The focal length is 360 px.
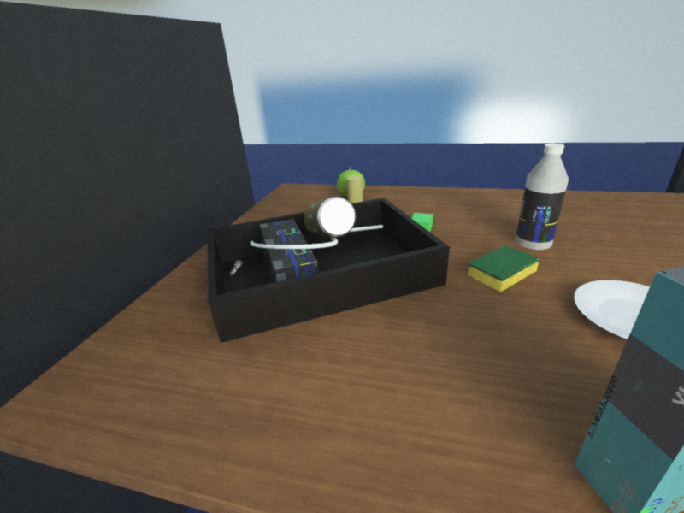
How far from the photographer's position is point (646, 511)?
0.947 ft

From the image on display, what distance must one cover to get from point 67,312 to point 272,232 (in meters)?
0.393

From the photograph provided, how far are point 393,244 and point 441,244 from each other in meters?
0.177

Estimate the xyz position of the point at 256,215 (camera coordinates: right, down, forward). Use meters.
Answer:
(-0.228, -0.108, 0.961)

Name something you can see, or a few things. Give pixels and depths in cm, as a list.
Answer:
- cylinder (355, 189): 94.0 cm
- block (423, 220): 81.0 cm
- can (330, 217): 59.7 cm

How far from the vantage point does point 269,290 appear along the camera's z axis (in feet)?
1.705

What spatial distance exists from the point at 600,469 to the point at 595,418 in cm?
4.8

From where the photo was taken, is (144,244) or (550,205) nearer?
(550,205)

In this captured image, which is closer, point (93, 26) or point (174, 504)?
point (93, 26)

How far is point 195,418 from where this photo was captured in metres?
0.422

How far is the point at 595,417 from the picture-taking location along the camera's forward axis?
314 millimetres

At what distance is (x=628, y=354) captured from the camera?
0.273 meters

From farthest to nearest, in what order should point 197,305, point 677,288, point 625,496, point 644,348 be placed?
1. point 197,305
2. point 625,496
3. point 644,348
4. point 677,288

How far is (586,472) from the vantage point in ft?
1.101

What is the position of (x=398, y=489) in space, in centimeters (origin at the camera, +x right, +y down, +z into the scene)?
(5.3, 21.9, 34.0)

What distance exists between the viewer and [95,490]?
0.736 metres

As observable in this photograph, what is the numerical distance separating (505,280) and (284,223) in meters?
0.415

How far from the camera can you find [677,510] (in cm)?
30.7
